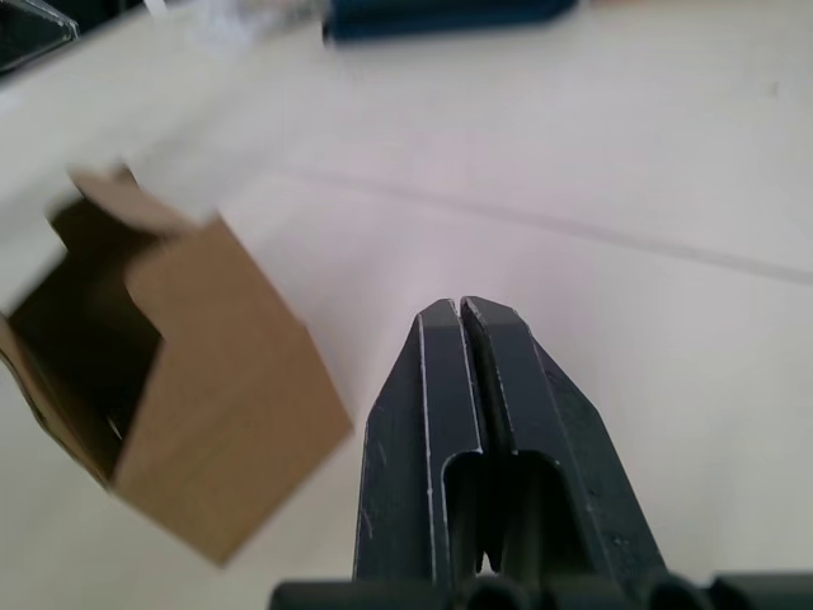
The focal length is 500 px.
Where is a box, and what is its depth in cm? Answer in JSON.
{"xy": [193, 339], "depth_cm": 13.8}
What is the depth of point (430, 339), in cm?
7.5
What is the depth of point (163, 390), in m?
0.134
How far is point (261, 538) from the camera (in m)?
0.183
